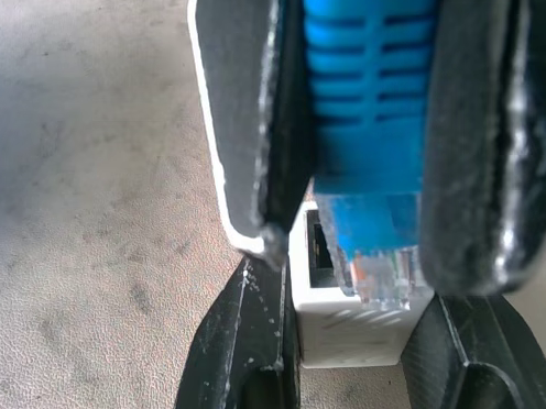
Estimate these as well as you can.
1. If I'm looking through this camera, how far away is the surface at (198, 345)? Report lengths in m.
0.064m
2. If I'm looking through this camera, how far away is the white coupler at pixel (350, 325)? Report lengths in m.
0.071m
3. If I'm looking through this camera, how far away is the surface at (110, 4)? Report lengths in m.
0.166m
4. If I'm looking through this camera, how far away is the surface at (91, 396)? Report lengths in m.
0.091m
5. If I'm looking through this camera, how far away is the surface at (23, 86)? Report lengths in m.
0.143m
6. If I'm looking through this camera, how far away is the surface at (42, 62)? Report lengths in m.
0.150m
